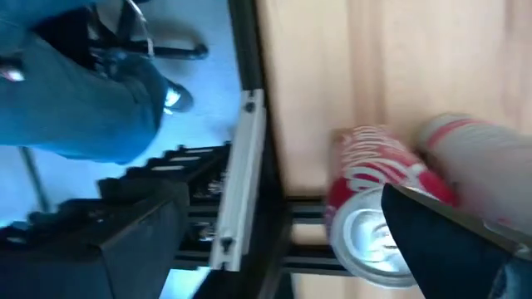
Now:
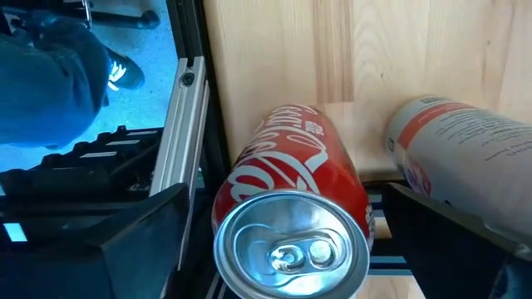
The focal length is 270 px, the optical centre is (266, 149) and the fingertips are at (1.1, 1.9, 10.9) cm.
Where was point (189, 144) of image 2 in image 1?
[251, 159]
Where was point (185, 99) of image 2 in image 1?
[247, 123]
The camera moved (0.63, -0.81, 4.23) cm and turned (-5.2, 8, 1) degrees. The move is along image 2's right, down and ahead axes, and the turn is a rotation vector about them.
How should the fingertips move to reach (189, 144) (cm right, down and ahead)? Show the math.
In image 1: (251, 159)
Lens distortion: small
With the camera's turn undone = (251, 159) rotated by (5.2, -8, -1) degrees = (213, 135)
Disparity in x = 213 - 189 = 24 px
Pixels from centre = 213 - 266 = -53 px
Depth = (focal length × move right - pixels from centre × move ahead) / disparity = (270 × 0.63 - (-53) × 4.23) / 24 = (170.1 - (-224.19)) / 24 = 394.29 / 24 = 16.4 cm
Right of the camera = (x - centre x) × depth / focal length = (189 - 266) × 16.4 / 270 = -4.7 cm
Down from the camera = (y - centre y) × depth / focal length = (144 - 149) × 16.4 / 270 = -0.3 cm
Offset = (right, down, depth) - fingertips = (-4.7, -0.3, 16.4) - (1.1, 1.9, 10.9) = (-5.8, -2.2, 5.5) cm
If I closed now, would that point be between the fingertips? no
